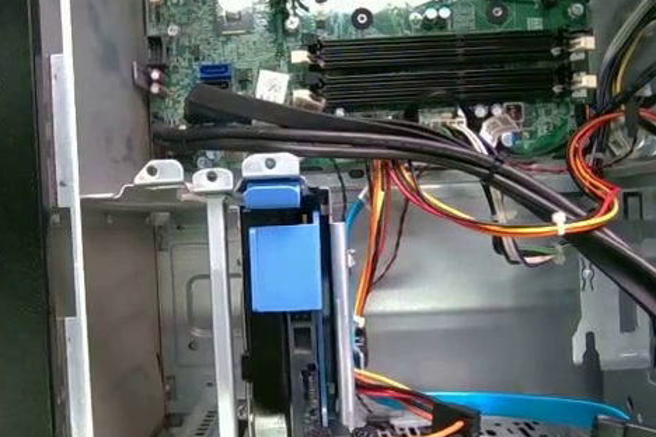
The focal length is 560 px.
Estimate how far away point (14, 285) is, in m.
0.154
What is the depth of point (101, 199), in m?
0.179
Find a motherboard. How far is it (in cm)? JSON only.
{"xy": [339, 2], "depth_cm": 30.8}
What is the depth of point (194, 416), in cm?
29.8
